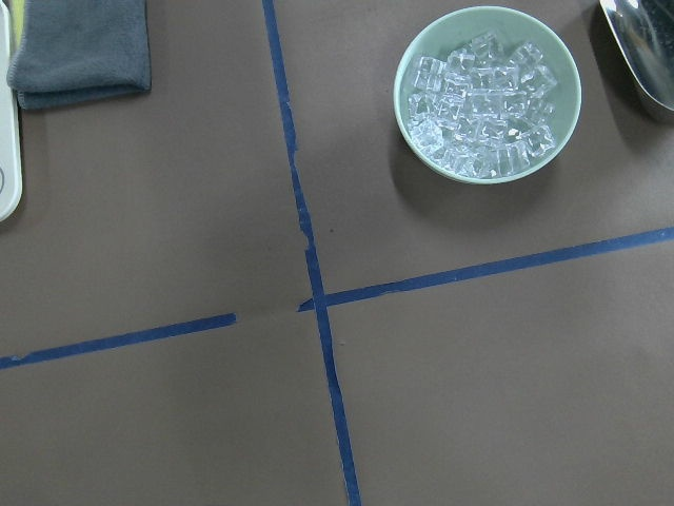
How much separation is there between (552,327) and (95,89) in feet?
1.450

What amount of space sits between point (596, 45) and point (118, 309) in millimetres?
466

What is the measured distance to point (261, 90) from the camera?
43.0 centimetres

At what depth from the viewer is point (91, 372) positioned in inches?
16.32

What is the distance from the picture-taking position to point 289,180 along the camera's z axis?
1.378ft

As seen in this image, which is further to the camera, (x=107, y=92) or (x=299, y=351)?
(x=107, y=92)

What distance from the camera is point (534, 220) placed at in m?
0.402

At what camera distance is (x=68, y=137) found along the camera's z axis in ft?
1.438

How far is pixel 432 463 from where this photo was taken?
0.388 m

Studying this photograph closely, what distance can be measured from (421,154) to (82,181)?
0.980 feet

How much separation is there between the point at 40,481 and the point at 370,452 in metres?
0.279

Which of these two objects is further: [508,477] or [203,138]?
[203,138]

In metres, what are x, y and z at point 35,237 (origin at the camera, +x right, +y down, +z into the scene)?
(-0.268, -0.012, 0.431)

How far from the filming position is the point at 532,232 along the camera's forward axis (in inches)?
15.79

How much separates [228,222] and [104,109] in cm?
15.6

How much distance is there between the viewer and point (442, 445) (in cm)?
38.8

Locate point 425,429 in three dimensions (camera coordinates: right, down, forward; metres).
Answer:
(0.070, 0.143, 0.391)

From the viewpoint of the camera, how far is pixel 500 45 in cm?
38.2

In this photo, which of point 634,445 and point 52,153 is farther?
point 52,153

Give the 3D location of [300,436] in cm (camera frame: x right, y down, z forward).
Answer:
(-3.1, 15.1, 39.7)

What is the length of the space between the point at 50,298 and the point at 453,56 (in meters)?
0.396
